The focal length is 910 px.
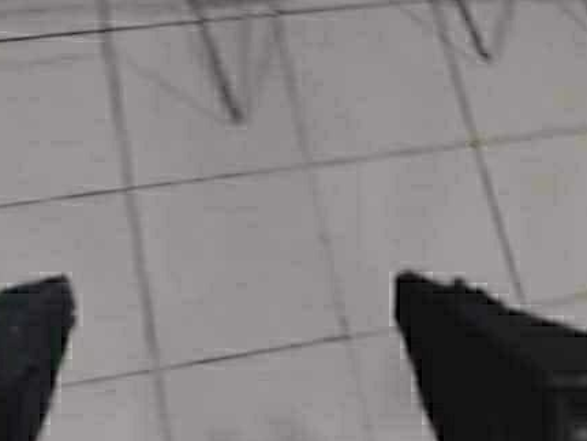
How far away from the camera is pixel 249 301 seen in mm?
1290

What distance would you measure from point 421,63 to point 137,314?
24.39 inches

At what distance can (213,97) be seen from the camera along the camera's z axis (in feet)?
4.60

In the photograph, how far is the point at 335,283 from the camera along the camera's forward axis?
4.341ft

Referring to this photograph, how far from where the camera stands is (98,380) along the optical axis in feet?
3.97

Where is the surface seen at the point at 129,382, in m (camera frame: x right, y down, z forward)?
(-0.223, 0.220, 1.216)

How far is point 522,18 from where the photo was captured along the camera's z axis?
155.7 centimetres

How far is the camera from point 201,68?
1418 mm

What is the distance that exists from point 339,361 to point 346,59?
0.49 metres

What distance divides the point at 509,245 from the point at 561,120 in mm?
245

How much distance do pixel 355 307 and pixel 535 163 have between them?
390mm

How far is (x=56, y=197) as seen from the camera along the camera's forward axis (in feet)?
4.26

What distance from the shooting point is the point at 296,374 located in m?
1.26

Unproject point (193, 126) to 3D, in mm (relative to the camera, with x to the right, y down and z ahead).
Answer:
(-152, -143, 1380)

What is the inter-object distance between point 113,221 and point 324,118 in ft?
1.21

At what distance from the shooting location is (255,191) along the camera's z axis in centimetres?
135.7

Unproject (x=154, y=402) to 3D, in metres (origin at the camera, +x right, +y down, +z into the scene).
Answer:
(-0.187, 0.246, 1.212)

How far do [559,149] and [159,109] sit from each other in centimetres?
63.5
